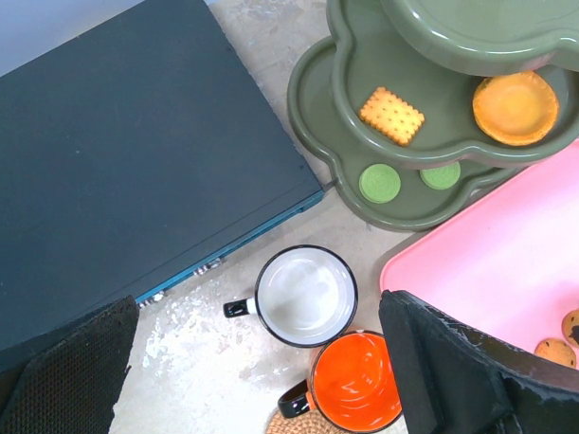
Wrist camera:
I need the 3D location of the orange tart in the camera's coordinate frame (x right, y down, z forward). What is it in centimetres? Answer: (17.7, -9.8, 31.2)
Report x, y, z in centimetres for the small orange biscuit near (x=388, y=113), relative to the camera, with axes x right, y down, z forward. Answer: (8.1, -9.5, 32.6)
